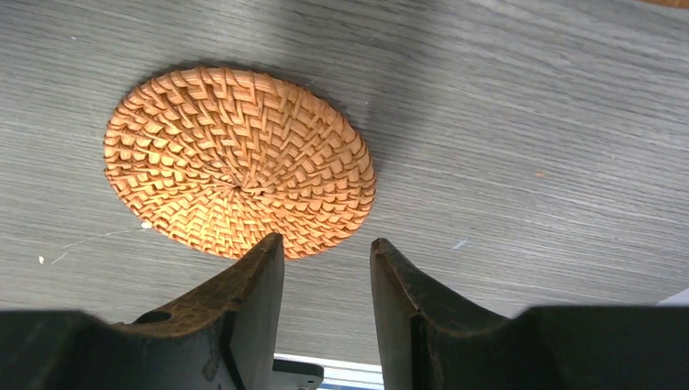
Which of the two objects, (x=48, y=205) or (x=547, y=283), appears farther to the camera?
(x=547, y=283)

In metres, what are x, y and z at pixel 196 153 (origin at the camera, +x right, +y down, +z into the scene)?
(-0.055, -0.015, 0.145)

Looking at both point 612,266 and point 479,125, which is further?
point 612,266

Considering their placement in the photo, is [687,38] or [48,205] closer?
[687,38]

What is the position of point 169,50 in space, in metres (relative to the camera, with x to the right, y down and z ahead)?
(-0.054, -0.045, 0.120)

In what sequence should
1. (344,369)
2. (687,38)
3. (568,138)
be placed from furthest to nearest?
(344,369)
(568,138)
(687,38)

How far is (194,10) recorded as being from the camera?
111 mm

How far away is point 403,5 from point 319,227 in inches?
3.89

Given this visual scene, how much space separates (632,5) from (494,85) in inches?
1.56

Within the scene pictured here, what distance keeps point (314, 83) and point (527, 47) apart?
0.065 metres

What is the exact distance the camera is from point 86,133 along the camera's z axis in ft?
0.477

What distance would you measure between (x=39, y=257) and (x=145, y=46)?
0.164 metres

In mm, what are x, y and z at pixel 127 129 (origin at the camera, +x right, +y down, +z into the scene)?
(-77, -23, 137)

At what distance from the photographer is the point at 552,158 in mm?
152

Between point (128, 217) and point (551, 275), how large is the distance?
0.220 meters

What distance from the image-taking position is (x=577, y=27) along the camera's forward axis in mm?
114

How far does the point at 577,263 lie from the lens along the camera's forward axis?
0.682 ft

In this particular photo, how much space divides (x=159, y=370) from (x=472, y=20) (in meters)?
0.113

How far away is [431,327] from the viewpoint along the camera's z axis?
0.201 ft

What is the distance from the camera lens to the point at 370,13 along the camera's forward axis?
11.1 cm

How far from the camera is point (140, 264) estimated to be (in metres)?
0.217

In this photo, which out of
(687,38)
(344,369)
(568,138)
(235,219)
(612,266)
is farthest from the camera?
(344,369)

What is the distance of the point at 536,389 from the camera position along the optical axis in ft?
0.112
